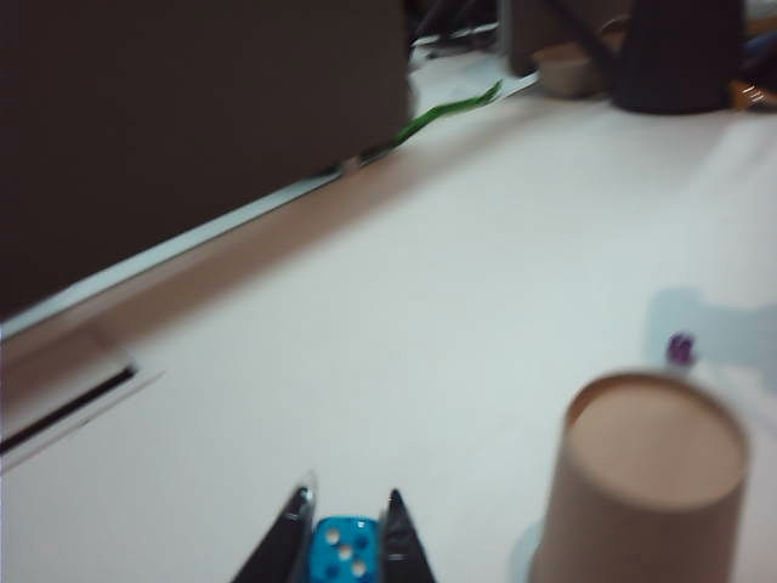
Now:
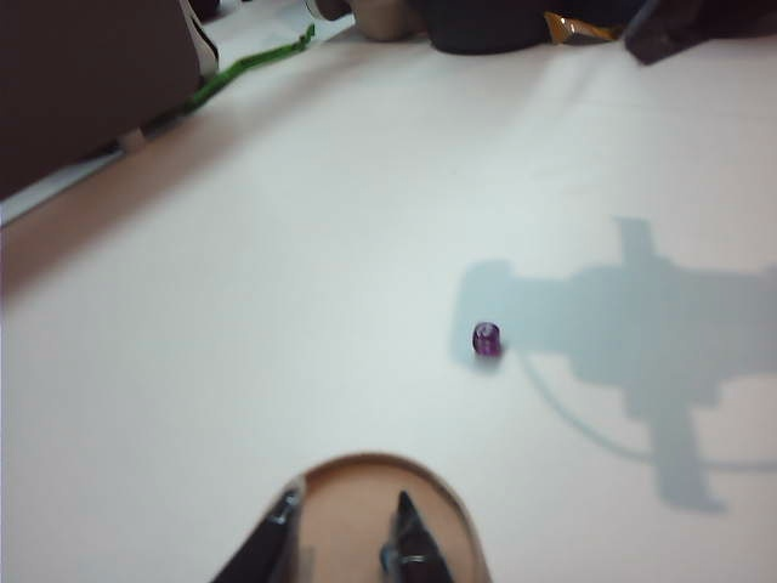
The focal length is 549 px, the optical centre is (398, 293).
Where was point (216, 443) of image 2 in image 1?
[444, 394]
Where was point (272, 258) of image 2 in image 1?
[476, 265]
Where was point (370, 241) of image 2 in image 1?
[563, 260]
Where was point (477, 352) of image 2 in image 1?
[673, 356]
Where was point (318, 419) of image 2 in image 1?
[528, 389]
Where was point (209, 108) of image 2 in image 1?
[408, 146]
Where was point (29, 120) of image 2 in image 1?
[288, 140]
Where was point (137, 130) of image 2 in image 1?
[356, 156]
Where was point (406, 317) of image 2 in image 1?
[600, 323]
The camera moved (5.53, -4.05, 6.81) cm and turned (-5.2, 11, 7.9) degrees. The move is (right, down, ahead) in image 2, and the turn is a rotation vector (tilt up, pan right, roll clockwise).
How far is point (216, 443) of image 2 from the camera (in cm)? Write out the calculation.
Match in image 1: (444, 394)
Lens distortion: small
Without the rotation = (444, 394) rotated by (5.2, -11, -7.9) degrees = (349, 343)
Shift in x = 349 - 216 = 133 px
Pixels from centre = 349 - 398 = -49 px
Depth = (focal length * move right - pixels from centre * move ahead) / shift = (549 * 5.53 - (-49) * 6.81) / 133 = (3035.97 - (-333.69)) / 133 = 3369.66 / 133 = 25.3 cm
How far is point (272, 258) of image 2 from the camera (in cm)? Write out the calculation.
Match in image 1: (476, 265)
Lens distortion: small
Without the rotation = (476, 265) rotated by (5.2, -11, -7.9) degrees = (363, 212)
Shift in x = 363 - 272 = 91 px
Pixels from centre = 363 - 398 = -35 px
Depth = (focal length * move right - pixels from centre * move ahead) / shift = (549 * 5.53 - (-35) * 6.81) / 91 = (3035.97 - (-238.35)) / 91 = 3274.32 / 91 = 36.0 cm
